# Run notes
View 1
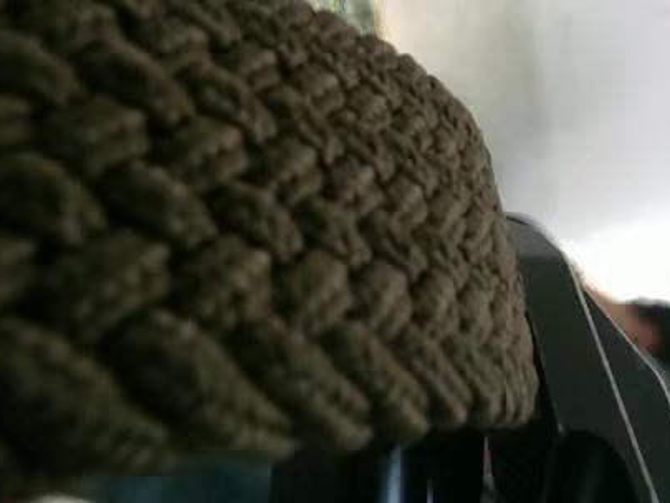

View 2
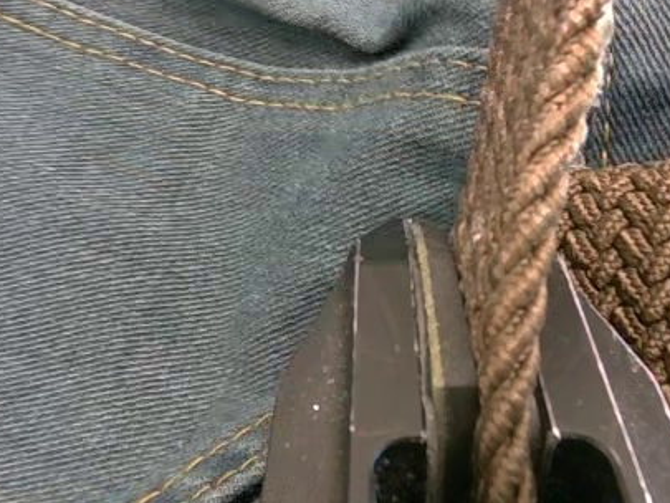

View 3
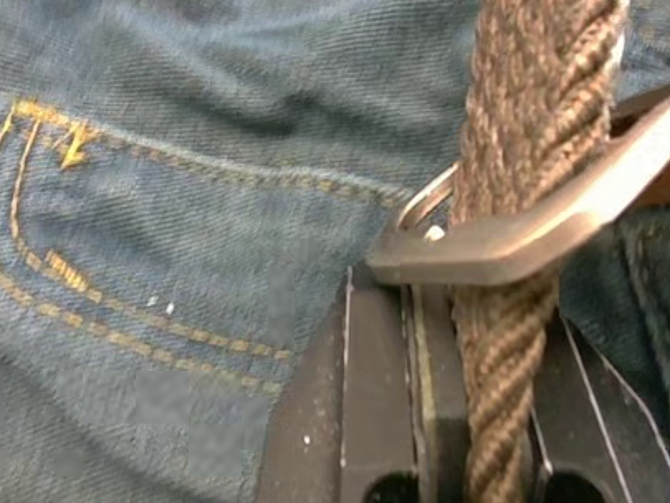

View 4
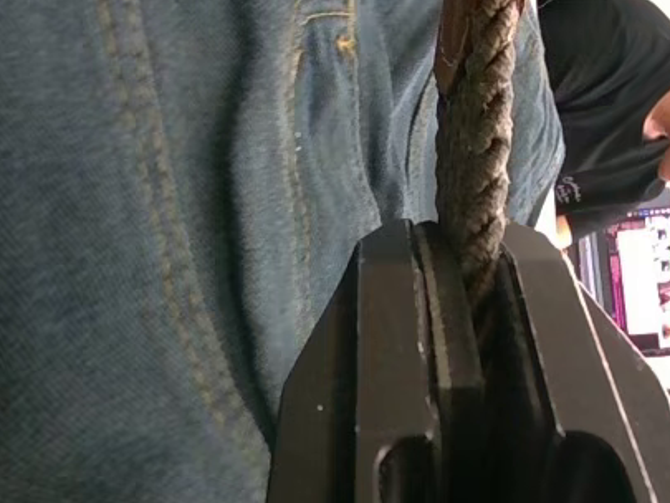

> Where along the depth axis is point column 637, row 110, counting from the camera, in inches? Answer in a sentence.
Measured from the camera, point column 637, row 110 is 36.7 in away.
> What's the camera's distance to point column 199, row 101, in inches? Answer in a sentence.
Looking through the camera, point column 199, row 101 is about 5.3 in away.
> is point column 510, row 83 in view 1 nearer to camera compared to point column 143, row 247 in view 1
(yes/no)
no
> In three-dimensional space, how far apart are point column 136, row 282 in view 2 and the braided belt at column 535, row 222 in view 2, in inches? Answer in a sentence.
A straight line from point column 136, row 282 in view 2 to the braided belt at column 535, row 222 in view 2 would be 2.9 in long.
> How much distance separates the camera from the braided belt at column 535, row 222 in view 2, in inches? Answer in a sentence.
The distance from the camera to the braided belt at column 535, row 222 in view 2 comes out to 2.3 in.
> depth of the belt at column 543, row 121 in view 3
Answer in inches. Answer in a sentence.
In camera coordinates, the belt at column 543, row 121 in view 3 has a depth of 2.4 in.
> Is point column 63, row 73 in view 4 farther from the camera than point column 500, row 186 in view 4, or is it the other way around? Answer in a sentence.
From the camera's viewpoint, the farther of point column 63, row 73 in view 4 and point column 500, row 186 in view 4 is point column 63, row 73 in view 4.
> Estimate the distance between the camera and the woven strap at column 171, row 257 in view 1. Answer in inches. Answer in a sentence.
The range from the camera to the woven strap at column 171, row 257 in view 1 is 1.9 in.
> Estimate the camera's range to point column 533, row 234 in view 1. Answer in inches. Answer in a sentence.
Point column 533, row 234 in view 1 lies at roughly 3.1 in from the camera.
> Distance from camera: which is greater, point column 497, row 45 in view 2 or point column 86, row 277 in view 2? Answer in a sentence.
Of point column 497, row 45 in view 2 and point column 86, row 277 in view 2, the one farther from the camera is point column 86, row 277 in view 2.
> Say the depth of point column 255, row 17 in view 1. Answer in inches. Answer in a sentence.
The estimated depth of point column 255, row 17 in view 1 from the camera is 2.3 in.
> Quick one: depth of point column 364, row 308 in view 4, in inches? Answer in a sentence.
From where the picture was taken, point column 364, row 308 in view 4 is about 2.7 in away.
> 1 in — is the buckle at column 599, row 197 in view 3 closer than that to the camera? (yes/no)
no
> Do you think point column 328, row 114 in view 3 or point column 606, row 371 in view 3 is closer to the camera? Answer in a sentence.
Of point column 328, row 114 in view 3 and point column 606, row 371 in view 3, nearest the camera position is point column 606, row 371 in view 3.
